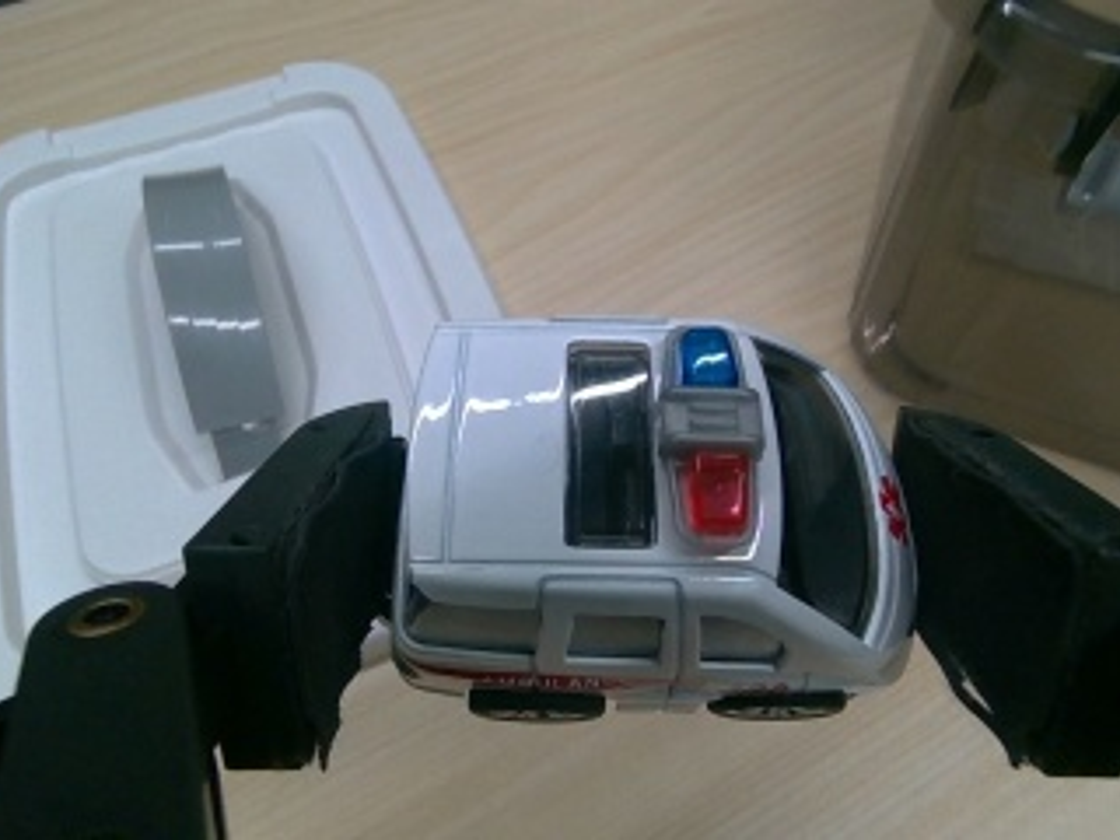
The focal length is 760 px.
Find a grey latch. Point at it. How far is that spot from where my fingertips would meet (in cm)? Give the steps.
Where the fingertips would meet: pixel (646, 463), depth ≈ 11.2 cm
Grey latch: pixel (197, 246), depth ≈ 21.7 cm
Ahead = object depth − fingertip depth = 21.7 − 11.2 = 10.5 cm
Right of the fingertips ≈ -11.9 cm
Down from the fingertips ≈ -5.6 cm
Distance = √(ahead² + right² + down²) = √(10.5² + (-11.9)² + (-5.6)²) = 16.8 cm
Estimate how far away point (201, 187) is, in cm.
22.9
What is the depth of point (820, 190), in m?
0.286
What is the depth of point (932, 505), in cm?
8.7
